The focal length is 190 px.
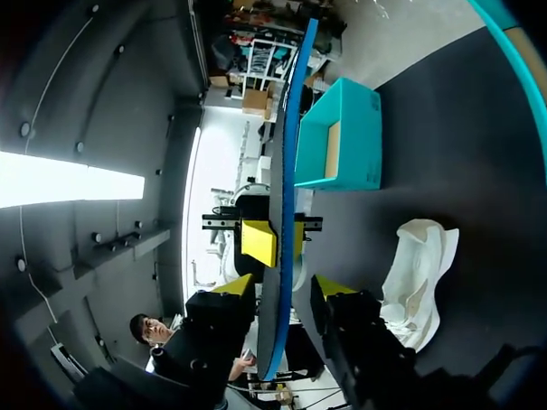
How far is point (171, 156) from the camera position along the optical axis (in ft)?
14.415

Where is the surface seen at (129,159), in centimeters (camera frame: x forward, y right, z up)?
(283.4, -280.0, 88.0)

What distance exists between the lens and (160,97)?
3273 millimetres

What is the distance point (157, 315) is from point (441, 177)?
20.963 feet

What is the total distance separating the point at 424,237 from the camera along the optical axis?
0.672ft

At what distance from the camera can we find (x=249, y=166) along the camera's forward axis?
4170 millimetres

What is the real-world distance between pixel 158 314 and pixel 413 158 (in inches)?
252.53

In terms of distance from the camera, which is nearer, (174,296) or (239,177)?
(239,177)

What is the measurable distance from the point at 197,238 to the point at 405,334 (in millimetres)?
4988

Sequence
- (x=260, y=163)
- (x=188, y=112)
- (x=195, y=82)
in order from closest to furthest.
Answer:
(x=260, y=163), (x=195, y=82), (x=188, y=112)

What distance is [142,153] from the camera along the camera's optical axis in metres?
3.271

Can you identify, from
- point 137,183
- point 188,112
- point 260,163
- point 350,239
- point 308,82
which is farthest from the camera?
point 188,112

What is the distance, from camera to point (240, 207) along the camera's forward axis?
0.221 metres

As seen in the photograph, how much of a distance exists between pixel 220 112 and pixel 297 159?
15.103ft

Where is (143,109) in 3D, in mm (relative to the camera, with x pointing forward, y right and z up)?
(2802, -2647, 1904)

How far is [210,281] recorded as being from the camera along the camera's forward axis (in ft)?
6.626

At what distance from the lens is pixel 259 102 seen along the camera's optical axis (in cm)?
246.9

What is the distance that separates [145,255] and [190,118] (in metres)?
3.726

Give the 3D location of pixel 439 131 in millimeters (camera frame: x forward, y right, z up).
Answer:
(247, 327, 149)

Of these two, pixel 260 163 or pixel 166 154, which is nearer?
pixel 260 163

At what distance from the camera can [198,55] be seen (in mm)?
2981

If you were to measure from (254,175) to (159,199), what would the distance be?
267.1 centimetres

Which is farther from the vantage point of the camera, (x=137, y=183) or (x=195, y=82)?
(x=195, y=82)
